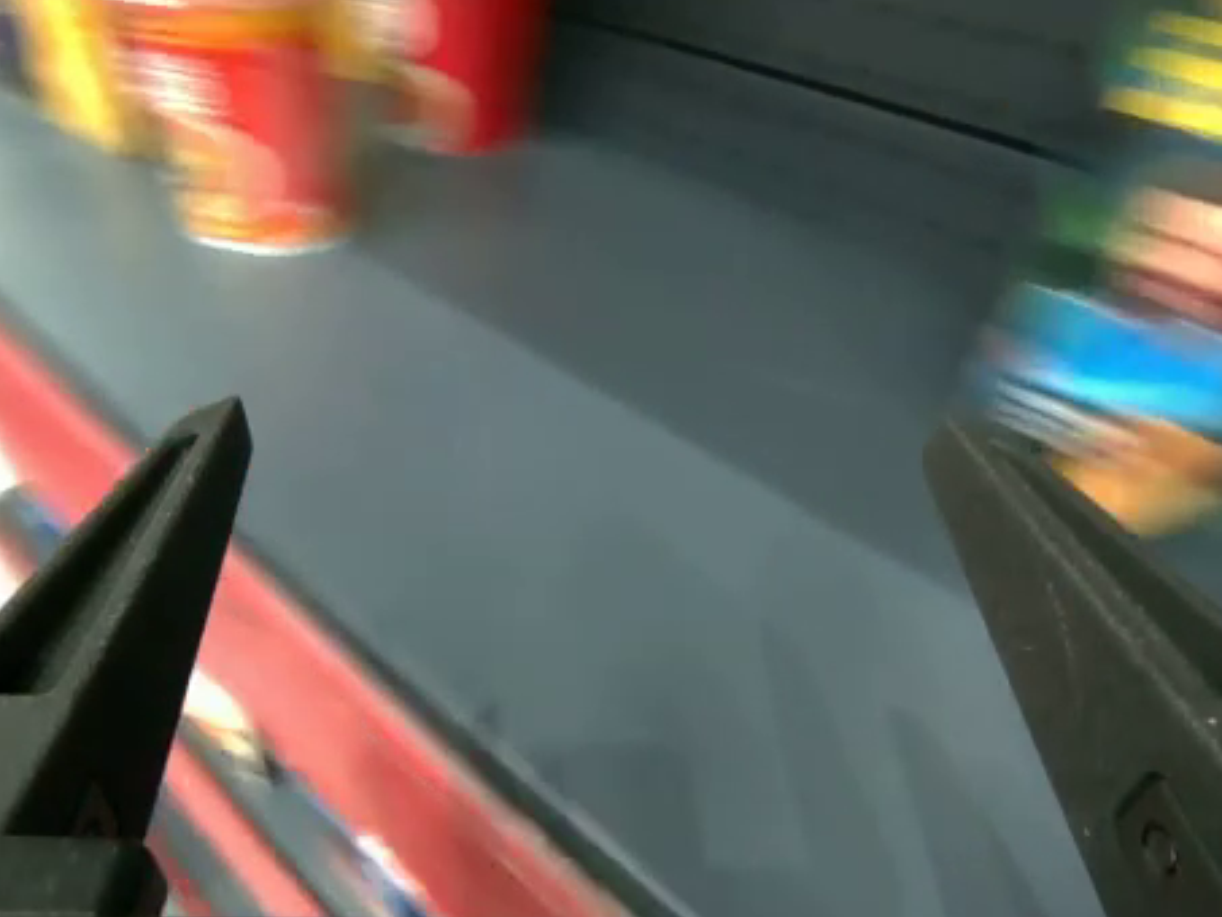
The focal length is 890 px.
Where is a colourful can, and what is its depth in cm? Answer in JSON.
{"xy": [238, 84], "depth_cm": 34.2}
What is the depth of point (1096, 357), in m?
0.265
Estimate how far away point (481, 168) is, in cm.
45.8
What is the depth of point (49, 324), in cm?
34.9
